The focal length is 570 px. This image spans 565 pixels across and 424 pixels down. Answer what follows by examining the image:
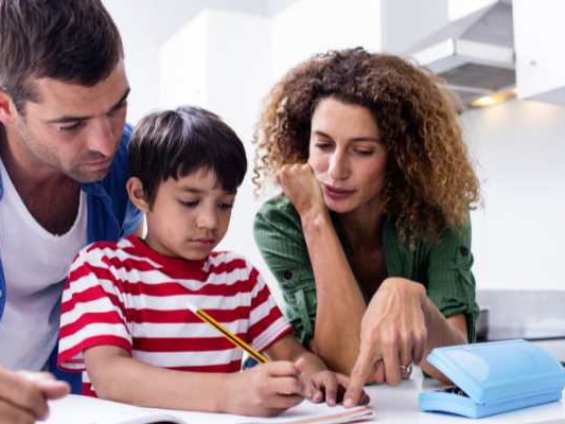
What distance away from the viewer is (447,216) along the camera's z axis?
1166 millimetres

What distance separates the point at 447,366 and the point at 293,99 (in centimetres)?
80

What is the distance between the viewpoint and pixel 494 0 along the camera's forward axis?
1.69 meters

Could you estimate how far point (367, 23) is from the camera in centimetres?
204

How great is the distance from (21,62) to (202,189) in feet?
1.11

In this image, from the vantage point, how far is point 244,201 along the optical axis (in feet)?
8.88

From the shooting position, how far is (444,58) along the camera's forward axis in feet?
5.48

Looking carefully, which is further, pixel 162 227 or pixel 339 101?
pixel 339 101

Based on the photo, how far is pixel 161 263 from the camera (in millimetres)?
954

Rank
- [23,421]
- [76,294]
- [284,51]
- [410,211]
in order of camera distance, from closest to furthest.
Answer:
[23,421] → [76,294] → [410,211] → [284,51]

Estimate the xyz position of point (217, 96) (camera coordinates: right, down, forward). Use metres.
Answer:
(-0.30, -0.54, 2.64)

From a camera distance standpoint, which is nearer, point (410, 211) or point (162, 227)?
point (162, 227)

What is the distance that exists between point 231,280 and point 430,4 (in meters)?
1.48

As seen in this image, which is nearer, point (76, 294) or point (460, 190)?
point (76, 294)

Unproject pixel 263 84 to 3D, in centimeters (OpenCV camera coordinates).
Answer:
(-9, -62, 275)

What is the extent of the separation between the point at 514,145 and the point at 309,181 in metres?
1.19

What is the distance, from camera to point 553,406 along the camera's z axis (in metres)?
0.73

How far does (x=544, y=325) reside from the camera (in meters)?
1.86

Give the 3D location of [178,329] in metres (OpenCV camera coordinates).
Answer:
(-0.17, 0.19, 0.92)

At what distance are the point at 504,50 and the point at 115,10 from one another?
234 centimetres

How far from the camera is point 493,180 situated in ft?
6.91

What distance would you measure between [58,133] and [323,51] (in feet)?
5.03

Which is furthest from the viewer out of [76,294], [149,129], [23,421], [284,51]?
[284,51]
